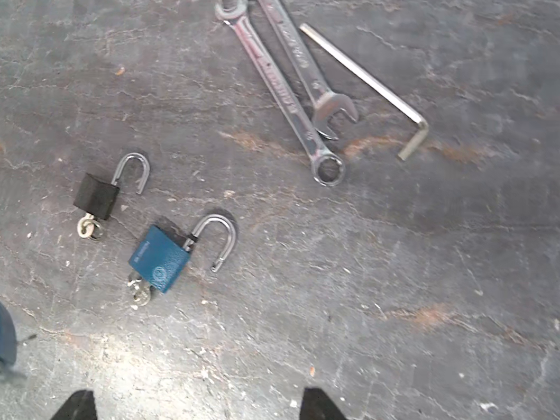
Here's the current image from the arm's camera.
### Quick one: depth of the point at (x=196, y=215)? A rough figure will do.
27 centimeters

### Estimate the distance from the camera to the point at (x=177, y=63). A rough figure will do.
28 centimeters

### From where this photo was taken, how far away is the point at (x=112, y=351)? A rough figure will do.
26 centimeters

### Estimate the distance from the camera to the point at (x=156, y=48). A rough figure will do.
29 centimeters

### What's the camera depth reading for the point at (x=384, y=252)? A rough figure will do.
26 centimeters

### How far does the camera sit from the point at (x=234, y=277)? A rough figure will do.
26 centimeters

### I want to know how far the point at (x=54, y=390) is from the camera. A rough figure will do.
26 centimeters

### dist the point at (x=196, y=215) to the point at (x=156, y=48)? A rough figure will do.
14 centimeters

